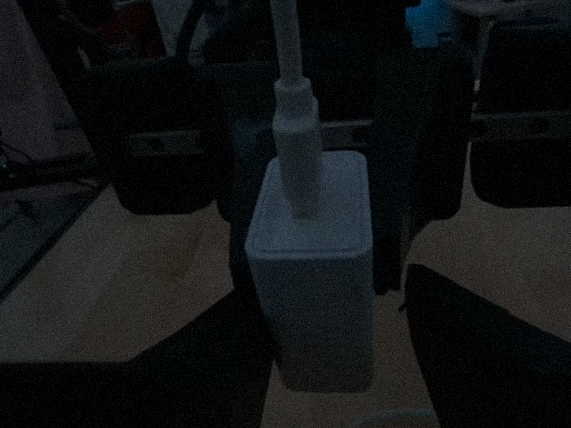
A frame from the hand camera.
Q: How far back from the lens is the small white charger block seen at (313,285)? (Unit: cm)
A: 7.4 cm
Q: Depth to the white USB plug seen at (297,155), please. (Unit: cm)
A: 6.9 cm
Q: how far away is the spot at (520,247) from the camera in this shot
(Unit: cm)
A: 32.5 cm
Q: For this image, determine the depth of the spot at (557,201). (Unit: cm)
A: 14.4 cm
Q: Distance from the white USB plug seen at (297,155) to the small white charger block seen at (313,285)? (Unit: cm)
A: 2.5 cm
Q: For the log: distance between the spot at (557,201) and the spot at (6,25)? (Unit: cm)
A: 220.8 cm
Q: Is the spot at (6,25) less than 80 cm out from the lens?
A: no
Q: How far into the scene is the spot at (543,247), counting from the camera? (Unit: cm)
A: 31.9 cm
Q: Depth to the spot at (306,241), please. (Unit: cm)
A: 7.2 cm
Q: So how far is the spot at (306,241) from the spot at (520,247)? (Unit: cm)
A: 32.4 cm
